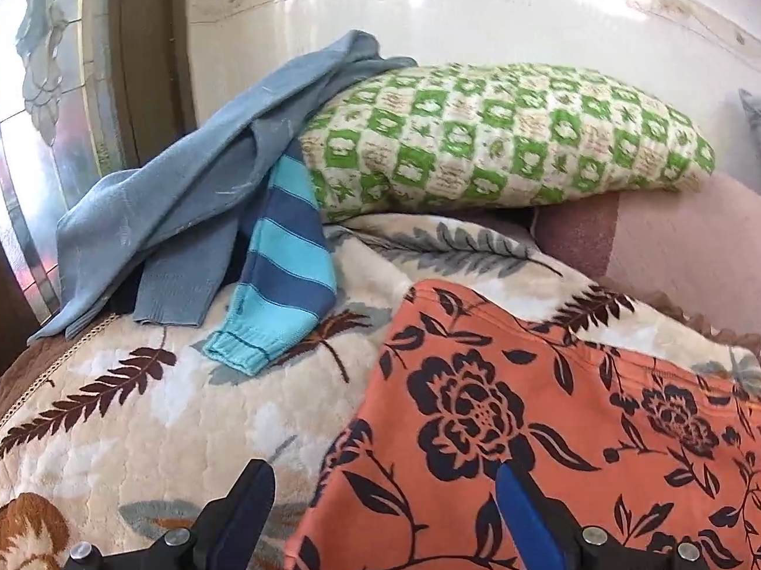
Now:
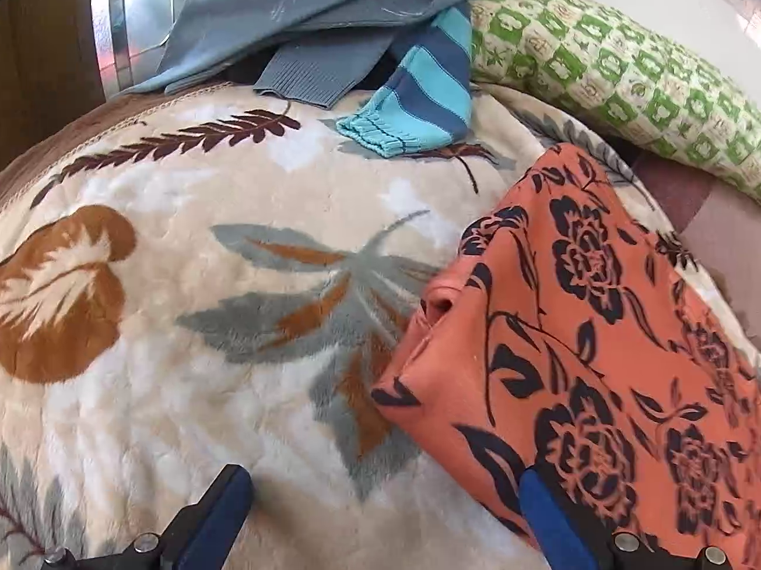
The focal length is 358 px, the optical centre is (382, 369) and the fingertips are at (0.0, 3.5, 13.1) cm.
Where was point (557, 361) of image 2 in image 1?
out of view
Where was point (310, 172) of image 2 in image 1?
[186, 423]
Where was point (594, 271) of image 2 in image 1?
[485, 430]
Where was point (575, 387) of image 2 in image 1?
out of view
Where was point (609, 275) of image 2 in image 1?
[506, 423]
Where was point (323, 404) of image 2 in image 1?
out of view
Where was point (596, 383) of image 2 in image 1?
out of view
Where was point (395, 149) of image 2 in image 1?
[258, 363]
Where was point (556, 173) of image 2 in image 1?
[411, 334]
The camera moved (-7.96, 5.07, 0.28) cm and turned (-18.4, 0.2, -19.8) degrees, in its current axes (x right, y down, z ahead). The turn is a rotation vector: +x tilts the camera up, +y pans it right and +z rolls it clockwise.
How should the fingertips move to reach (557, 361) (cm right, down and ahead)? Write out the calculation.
Match in image 1: out of view, so can't triangulate
Estimated depth: about 14.0 cm
Right of the camera: about 7.5 cm
Down from the camera: about -0.4 cm
From the fingertips = (right, down, depth) - fingertips = (7.5, -0.4, 14.0) - (0.0, 3.5, 13.1) = (7.5, -3.9, 0.9) cm
Is that point where the fingertips would close? no
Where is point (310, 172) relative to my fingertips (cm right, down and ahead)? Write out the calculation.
Match in image 1: (186, 423)
Lens distortion: too large to triangulate
Estimated depth: about 20.6 cm
Right of the camera: about -4.7 cm
Down from the camera: about -13.0 cm
From the fingertips = (right, down, depth) - fingertips = (-4.7, -13.0, 20.6) - (0.0, 3.5, 13.1) = (-4.7, -16.5, 7.5) cm
Is that point where the fingertips would close? no
